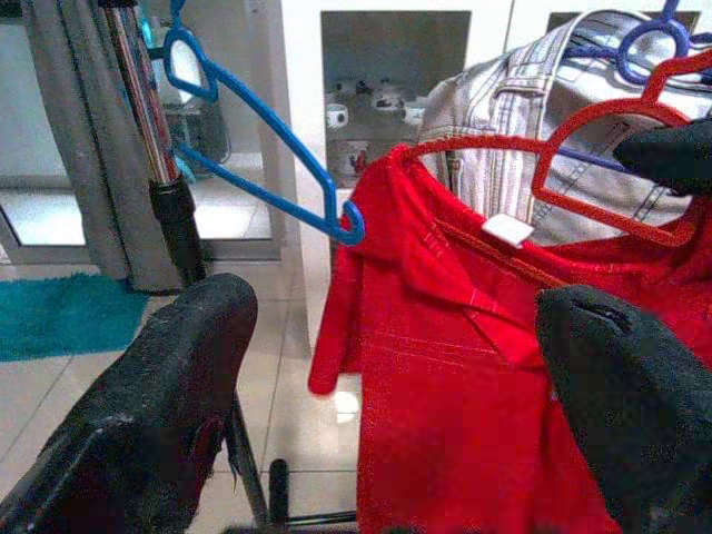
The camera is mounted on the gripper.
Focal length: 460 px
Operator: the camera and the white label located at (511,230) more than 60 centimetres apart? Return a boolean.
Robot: false
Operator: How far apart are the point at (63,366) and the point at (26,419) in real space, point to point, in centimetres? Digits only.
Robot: 15
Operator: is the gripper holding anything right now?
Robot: no, its dark fingers look open, with a red garment hanging just in front of them.
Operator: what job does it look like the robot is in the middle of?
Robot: it looks like it's handling clothes on hangers at a clothes rack.
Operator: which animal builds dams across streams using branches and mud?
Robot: the beaver
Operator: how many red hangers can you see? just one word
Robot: one
